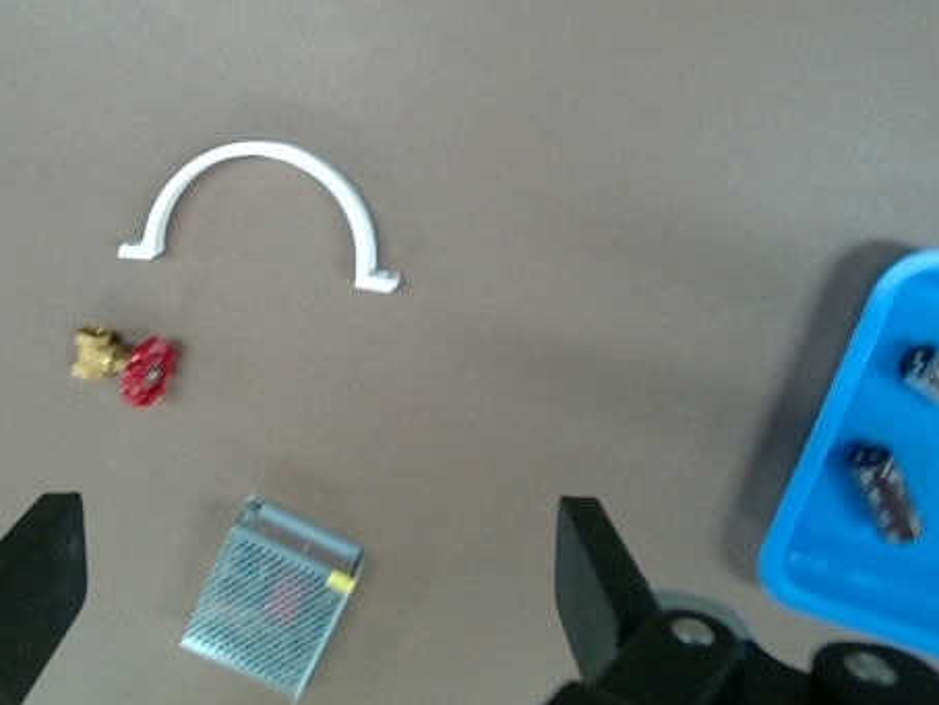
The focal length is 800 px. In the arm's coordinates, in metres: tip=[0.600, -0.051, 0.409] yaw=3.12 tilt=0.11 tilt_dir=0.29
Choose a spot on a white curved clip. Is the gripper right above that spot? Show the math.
White curved clip: at (371, 280)
Where the gripper would land: (419, 253)
Error right in the image ≈ -0.032 m
Error up in the image ≈ -0.015 m
Image right, in the arm's axes = (cos(yaw), sin(yaw)) = (cos(3.12), sin(3.12)) = (-1.000, 0.022)
Image up, in the arm's axes = (-sin(yaw), cos(yaw)) = (-0.022, -1.000)
Move = error right × image right + error up × image up = -0.032 × (-1.000, 0.022) + (-0.015) × (-0.022, -1.000) = (0.032, 0.014) m
New position = tip + move = (0.600, -0.051) + (0.032, 0.014) = (0.632, -0.037) m
Distance to move = √(0.032² + 0.014²) = 0.035 m
Lined up (within 0.02 m)? 0.035 ≥ 0.02, so no
